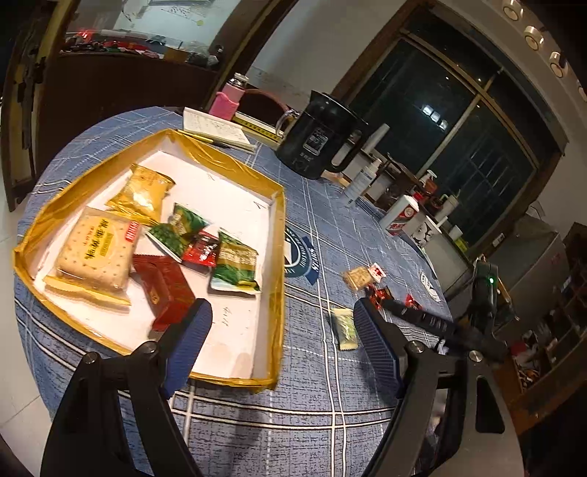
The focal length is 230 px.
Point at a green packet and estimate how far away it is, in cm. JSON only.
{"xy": [233, 274], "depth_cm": 21.5}
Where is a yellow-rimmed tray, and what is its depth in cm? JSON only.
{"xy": [241, 201], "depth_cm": 34.8}
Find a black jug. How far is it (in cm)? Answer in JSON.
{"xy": [308, 148], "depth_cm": 57.2}
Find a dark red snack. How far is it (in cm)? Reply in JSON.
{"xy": [170, 295], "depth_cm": 14.7}
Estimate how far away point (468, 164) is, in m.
1.31
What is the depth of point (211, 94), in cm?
143.8
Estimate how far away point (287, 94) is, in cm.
162.8
